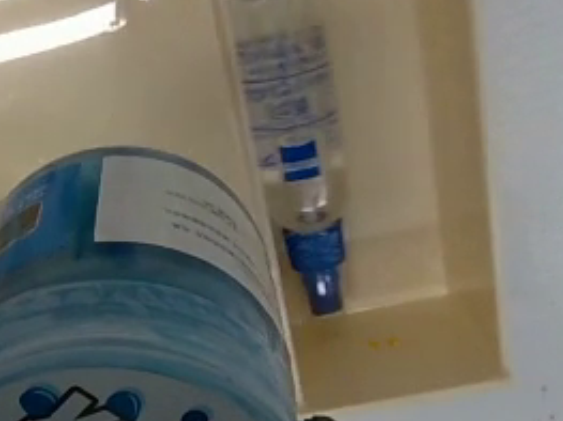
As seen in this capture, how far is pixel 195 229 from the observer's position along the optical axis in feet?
0.492

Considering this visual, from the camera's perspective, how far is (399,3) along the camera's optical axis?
332 millimetres

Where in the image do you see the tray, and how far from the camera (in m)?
(482, 240), 0.304 m

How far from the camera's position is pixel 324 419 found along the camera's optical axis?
13.5 centimetres

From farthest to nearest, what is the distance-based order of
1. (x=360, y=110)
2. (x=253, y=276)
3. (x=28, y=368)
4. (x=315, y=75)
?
(x=360, y=110), (x=315, y=75), (x=253, y=276), (x=28, y=368)

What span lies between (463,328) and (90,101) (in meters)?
0.170

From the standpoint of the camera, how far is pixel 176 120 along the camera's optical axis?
336 millimetres

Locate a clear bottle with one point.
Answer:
(285,127)

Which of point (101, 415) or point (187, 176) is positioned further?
point (187, 176)

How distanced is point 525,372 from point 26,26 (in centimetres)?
25.6

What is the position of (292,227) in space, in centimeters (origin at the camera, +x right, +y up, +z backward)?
(0.3, -0.7, -32.8)

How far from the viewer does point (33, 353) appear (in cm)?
11.2

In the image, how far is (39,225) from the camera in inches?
5.78

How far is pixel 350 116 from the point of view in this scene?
34.3 centimetres

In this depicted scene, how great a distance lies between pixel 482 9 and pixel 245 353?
245 mm

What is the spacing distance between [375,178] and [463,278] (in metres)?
0.053

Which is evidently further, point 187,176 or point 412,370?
point 412,370

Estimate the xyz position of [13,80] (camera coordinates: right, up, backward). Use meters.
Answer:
(-0.104, 0.051, -0.326)

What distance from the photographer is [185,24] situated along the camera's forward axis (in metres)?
0.326
